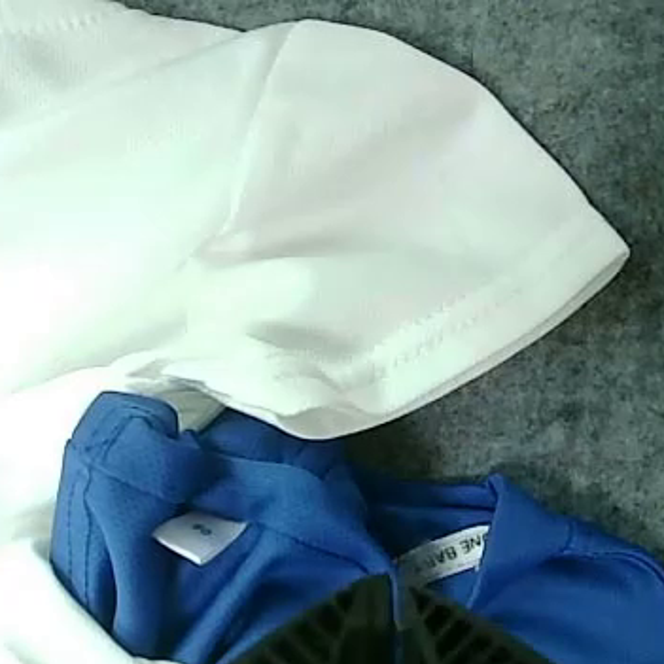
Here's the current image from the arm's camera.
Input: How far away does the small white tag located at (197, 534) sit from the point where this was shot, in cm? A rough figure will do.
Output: I'd say 19 cm.
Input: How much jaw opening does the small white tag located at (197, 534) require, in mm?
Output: Looks like 16 mm.
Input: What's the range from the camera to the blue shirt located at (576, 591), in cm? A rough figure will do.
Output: It's roughly 22 cm from the lens.
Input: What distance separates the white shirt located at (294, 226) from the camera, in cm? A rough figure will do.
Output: Its depth is about 21 cm.
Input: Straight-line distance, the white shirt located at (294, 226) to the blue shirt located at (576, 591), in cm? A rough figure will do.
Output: Around 11 cm.
